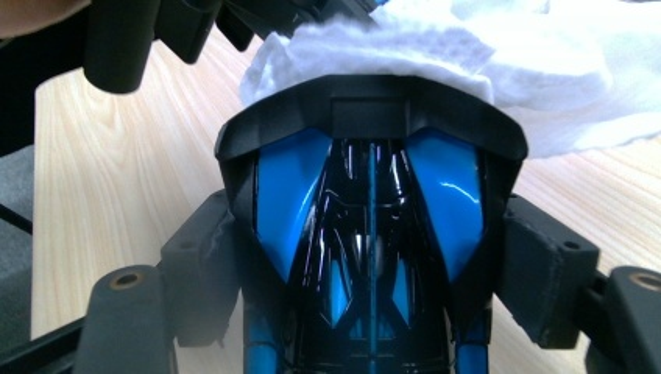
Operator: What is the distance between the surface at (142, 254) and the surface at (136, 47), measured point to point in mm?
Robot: 140
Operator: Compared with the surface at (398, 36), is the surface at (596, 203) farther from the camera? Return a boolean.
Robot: true
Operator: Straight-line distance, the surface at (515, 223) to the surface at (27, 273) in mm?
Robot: 1471
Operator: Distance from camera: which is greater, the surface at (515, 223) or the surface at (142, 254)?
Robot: surface at (142, 254)
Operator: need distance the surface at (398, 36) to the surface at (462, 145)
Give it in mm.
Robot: 30
